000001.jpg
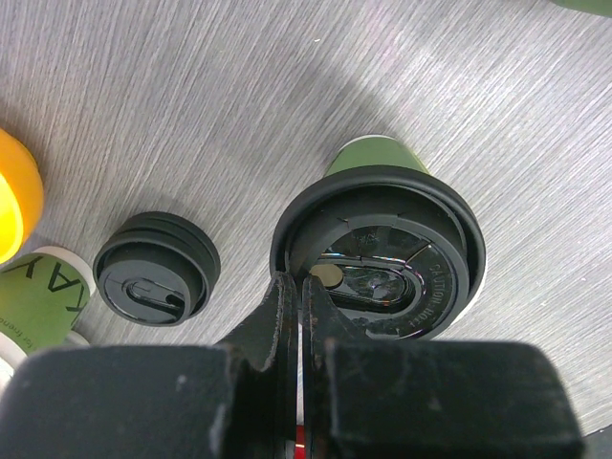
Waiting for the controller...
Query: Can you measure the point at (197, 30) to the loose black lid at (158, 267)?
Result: Estimated: 156 mm.
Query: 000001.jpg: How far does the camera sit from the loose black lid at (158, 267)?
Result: I'd say 263 mm.
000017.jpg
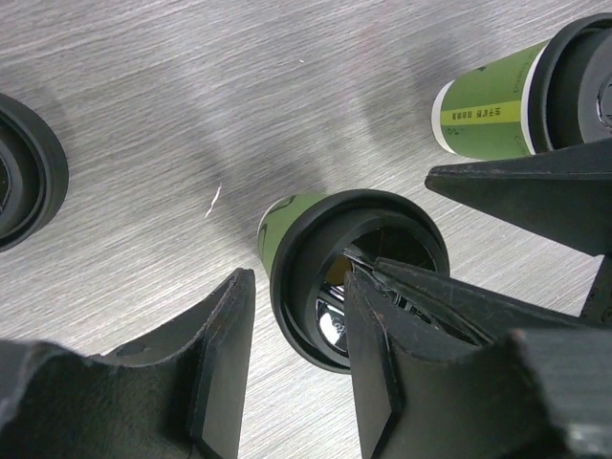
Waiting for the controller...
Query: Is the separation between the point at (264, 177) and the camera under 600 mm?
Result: yes
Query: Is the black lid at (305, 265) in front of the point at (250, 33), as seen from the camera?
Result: yes
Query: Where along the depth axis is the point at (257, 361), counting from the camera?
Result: The depth is 292 mm.
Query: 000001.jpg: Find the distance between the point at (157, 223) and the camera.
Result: I'd say 280 mm.
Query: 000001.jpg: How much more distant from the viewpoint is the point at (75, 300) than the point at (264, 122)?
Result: Roughly 53 mm.
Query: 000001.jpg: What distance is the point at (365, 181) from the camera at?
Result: The point at (365, 181) sits about 135 mm away.
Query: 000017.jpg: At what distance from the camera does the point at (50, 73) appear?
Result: Roughly 212 mm.
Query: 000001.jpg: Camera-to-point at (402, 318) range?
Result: Its depth is about 161 mm.
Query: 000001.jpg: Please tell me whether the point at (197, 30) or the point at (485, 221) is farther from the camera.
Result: That's the point at (485, 221).
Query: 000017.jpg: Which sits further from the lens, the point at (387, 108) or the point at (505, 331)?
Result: That's the point at (387, 108).
